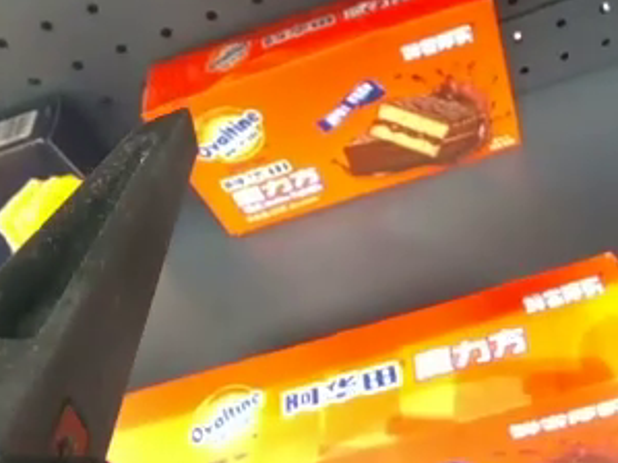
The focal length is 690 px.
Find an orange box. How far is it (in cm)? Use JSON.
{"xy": [346, 100], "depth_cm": 34.0}
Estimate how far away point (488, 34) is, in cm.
32.7
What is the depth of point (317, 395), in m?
0.19
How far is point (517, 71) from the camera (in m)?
0.40
